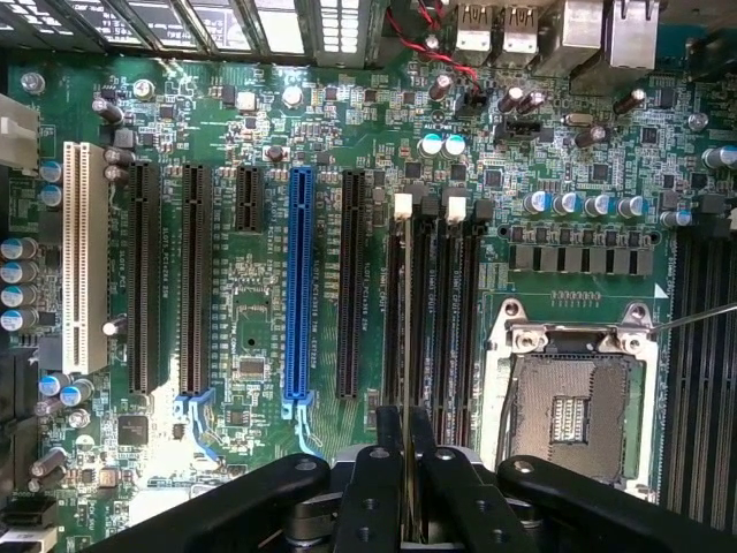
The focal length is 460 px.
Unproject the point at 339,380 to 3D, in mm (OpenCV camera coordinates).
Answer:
(-12, 40, 184)

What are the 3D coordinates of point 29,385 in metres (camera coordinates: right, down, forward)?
(-0.131, 0.040, 0.174)

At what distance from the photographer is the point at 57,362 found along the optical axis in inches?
6.91

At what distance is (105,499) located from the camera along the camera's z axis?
0.18m

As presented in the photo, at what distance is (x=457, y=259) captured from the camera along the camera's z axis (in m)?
0.19

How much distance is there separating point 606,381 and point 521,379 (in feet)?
0.12

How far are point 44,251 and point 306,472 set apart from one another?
149 mm

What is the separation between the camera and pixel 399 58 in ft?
0.60

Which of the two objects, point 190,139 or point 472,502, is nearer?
point 472,502

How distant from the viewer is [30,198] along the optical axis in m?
0.18

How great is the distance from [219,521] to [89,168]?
0.14 metres

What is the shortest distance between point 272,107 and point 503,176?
9.9 cm

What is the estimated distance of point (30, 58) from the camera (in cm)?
17.4

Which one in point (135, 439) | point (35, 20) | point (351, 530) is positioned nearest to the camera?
point (351, 530)

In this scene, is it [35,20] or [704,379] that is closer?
[35,20]

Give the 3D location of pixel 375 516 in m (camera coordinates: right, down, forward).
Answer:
(0.001, 0.042, 0.080)

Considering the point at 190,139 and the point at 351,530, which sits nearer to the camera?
the point at 351,530

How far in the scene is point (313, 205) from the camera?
181mm

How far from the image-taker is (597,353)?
19.2 cm

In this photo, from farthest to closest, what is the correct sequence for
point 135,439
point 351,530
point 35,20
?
1. point 135,439
2. point 35,20
3. point 351,530

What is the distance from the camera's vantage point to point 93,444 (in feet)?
0.60

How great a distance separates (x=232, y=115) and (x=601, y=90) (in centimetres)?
15.0

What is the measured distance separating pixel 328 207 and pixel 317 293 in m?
0.04
